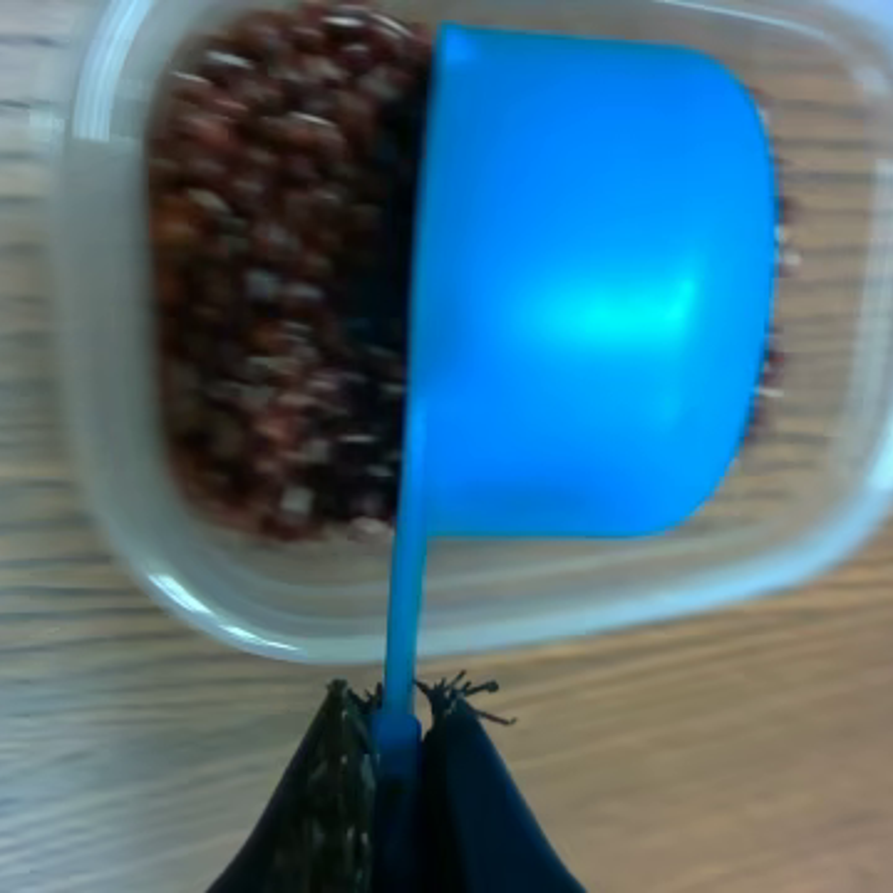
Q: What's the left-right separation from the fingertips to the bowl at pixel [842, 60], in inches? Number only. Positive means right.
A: +4.7
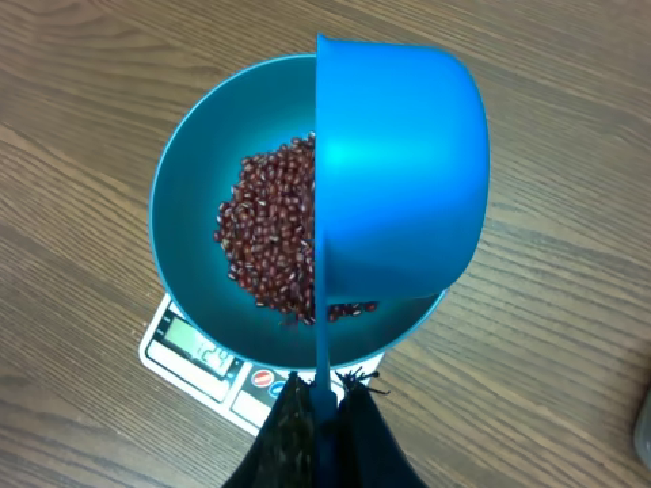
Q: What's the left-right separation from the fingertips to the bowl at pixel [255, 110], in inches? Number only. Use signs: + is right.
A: -2.1
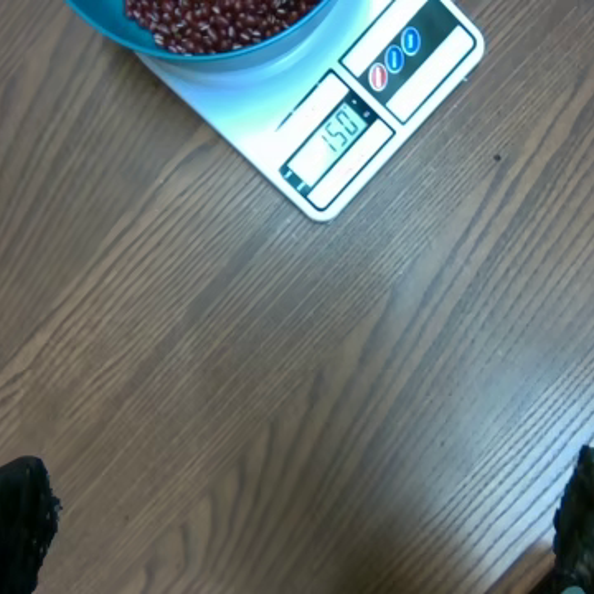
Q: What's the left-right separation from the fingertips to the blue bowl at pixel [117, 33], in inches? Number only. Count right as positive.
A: -3.9
